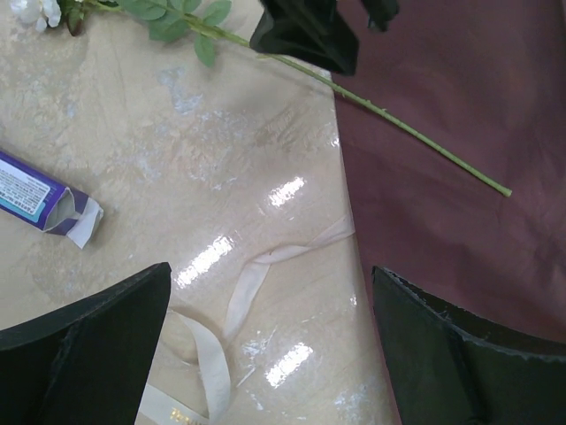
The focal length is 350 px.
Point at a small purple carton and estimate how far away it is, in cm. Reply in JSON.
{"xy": [48, 204], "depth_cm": 31.4}
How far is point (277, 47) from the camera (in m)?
0.225
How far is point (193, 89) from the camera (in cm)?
37.1
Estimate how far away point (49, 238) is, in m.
0.355
